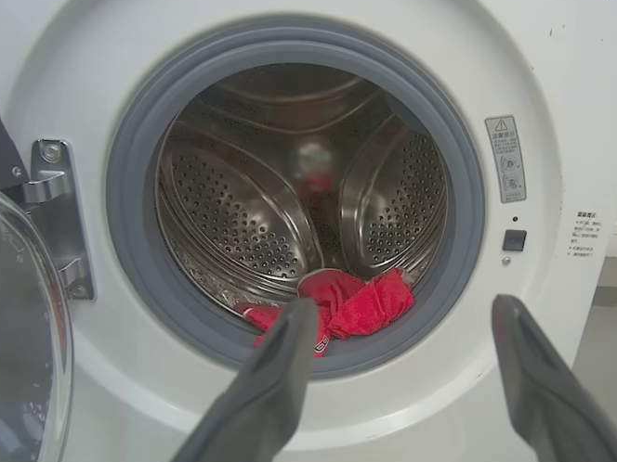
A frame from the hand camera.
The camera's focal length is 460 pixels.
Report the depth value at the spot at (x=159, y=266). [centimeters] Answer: 45.3 centimeters
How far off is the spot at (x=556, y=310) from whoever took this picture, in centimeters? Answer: 42.4 centimeters
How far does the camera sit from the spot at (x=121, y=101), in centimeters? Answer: 39.8 centimeters
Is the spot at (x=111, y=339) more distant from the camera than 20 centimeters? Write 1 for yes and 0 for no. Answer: 1
